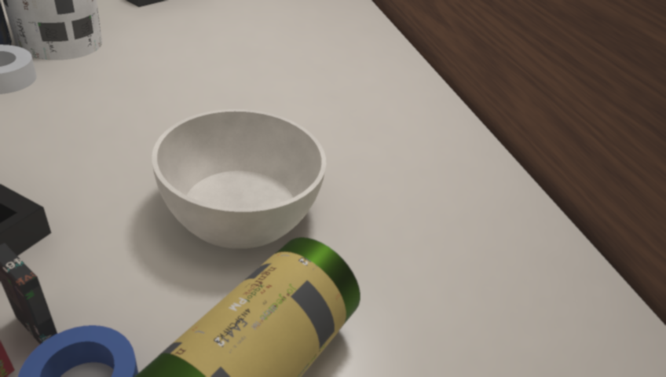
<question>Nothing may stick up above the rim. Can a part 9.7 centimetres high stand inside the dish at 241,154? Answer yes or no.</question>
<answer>No</answer>
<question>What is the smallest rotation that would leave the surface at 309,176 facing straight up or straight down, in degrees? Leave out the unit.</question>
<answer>72</answer>
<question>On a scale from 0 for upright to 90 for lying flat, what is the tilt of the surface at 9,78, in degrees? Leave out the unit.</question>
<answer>0</answer>
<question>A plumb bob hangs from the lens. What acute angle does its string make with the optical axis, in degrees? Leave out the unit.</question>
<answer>51</answer>
